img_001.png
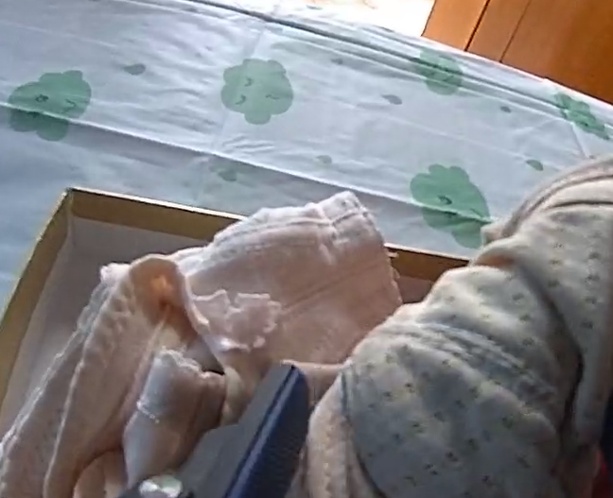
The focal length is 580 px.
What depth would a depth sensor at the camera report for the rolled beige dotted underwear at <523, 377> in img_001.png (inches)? 3.5 inches
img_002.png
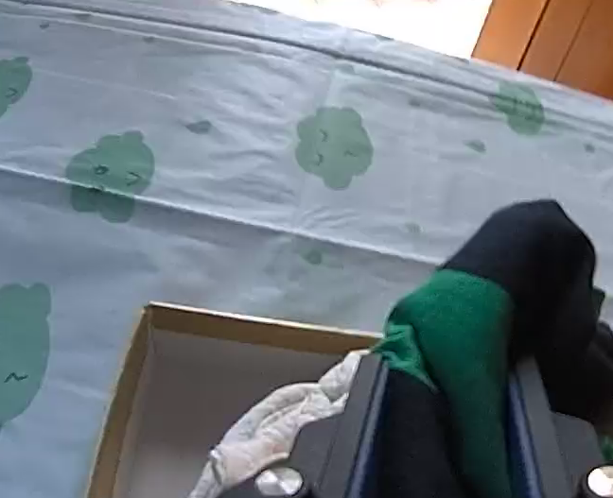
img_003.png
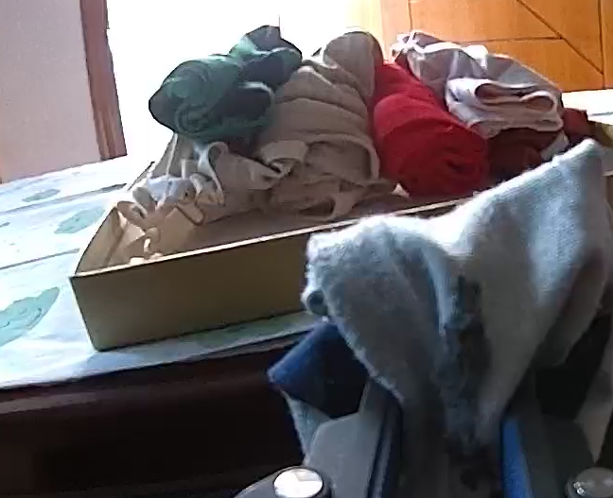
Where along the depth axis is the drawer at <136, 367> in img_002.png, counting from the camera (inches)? 6.7 inches
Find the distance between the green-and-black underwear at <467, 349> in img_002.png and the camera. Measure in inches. 3.8 inches
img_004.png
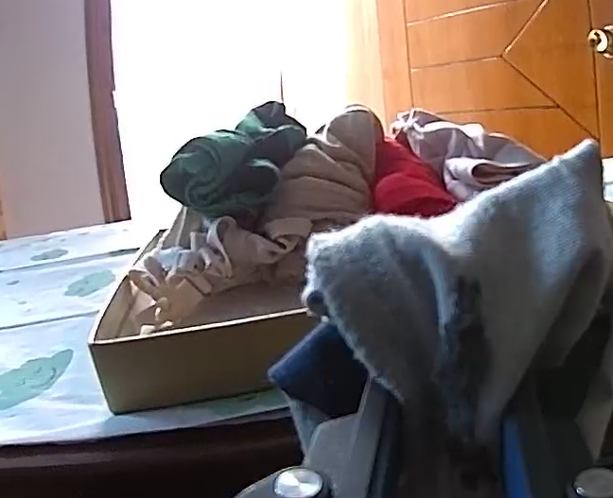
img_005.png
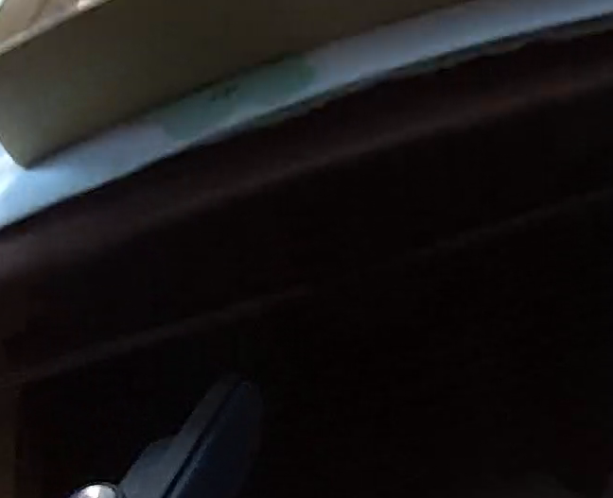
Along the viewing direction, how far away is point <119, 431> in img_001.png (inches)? 4.3 inches
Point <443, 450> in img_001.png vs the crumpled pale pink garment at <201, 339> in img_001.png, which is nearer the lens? point <443, 450> in img_001.png
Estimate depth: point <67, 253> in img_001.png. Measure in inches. 7.2 inches
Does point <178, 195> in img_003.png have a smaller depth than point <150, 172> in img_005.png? no
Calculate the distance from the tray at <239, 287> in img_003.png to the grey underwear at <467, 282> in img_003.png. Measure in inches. 4.4 inches
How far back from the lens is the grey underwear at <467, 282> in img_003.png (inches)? 3.6 inches
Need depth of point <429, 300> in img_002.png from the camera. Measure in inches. 4.1 inches
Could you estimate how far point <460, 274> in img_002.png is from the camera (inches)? 4.1 inches
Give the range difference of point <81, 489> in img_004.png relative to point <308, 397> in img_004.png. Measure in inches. 2.8 inches
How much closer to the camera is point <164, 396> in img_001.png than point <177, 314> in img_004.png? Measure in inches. 7.2 inches
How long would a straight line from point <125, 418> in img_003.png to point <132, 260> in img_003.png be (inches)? 4.3 inches
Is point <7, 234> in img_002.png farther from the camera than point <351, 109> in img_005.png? yes
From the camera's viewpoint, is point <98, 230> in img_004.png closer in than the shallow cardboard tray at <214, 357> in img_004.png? no
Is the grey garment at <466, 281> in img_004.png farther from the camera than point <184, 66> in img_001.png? no
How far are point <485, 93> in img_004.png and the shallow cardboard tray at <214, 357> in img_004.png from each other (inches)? 42.8 inches
